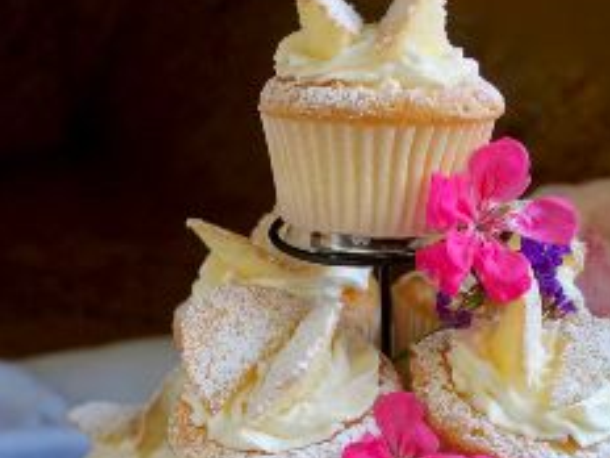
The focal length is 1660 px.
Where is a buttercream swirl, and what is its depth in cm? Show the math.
Position in the image: (377, 64)
Edge pixels: (274, 59), (477, 69)
Apparent size = sqrt((477 - 274)^2 + (69 - 59)^2) = 203 px
Real size ≈ 5.7 cm
Depth = focal length * real size / apparent size = 1660 * 5.7 / 203 = 46.6 cm
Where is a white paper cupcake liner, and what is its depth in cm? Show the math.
Position in the image: (364, 172)
Edge pixels: (274, 180), (487, 140)
Apparent size = sqrt((487 - 274)^2 + (180 - 140)^2) = 217 px
Real size ≈ 6.3 cm
Depth = focal length * real size / apparent size = 1660 * 6.3 / 217 = 48.2 cm
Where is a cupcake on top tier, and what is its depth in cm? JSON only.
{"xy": [372, 109], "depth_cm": 45.9}
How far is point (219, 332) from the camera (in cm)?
48.2
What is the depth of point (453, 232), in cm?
45.9
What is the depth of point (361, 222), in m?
0.491
